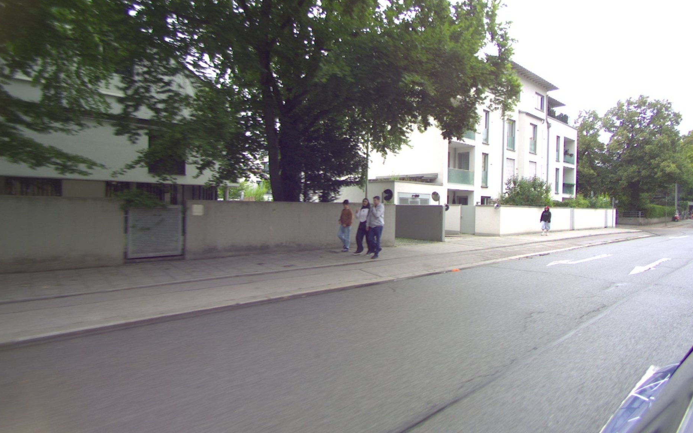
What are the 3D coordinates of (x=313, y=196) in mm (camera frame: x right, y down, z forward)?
(-1075, -606, 12029)

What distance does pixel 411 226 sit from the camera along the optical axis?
1789 cm

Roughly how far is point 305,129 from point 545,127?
2760 cm

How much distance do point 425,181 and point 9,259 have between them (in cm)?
1823

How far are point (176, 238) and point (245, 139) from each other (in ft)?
11.3

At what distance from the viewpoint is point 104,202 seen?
812 centimetres

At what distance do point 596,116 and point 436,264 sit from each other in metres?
45.5

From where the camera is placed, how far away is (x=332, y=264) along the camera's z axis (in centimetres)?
954

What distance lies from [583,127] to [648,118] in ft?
20.6

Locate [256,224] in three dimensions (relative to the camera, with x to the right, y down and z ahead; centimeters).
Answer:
(-255, 22, 1055)

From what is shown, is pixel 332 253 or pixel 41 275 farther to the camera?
pixel 332 253

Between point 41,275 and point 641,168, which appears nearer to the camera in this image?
point 41,275

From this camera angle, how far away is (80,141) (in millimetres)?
16535

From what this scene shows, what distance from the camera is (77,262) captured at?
7.86 m

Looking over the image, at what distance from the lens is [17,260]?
284 inches

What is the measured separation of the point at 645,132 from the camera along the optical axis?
3945cm

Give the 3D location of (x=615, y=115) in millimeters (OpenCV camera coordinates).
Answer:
(32000, -11549, 44512)

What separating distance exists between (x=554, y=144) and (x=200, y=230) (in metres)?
33.0

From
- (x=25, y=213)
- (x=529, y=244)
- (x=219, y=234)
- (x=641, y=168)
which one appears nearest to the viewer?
(x=25, y=213)

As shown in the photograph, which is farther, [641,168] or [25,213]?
[641,168]

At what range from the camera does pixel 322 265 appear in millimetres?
9402

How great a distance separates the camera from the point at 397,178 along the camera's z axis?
73.7ft

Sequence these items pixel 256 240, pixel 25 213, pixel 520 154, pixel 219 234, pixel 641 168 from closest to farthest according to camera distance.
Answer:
pixel 25 213
pixel 219 234
pixel 256 240
pixel 520 154
pixel 641 168
